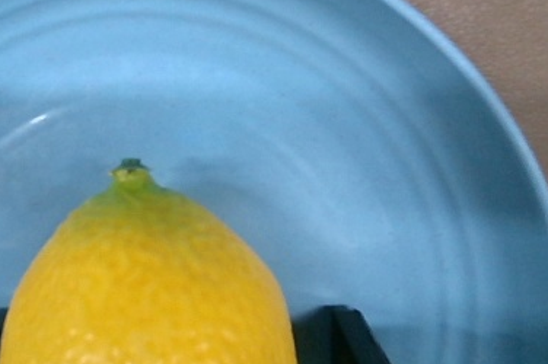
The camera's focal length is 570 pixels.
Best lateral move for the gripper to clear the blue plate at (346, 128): left.
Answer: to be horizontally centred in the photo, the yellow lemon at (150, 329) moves right.
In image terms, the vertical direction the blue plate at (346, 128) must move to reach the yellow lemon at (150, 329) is down.
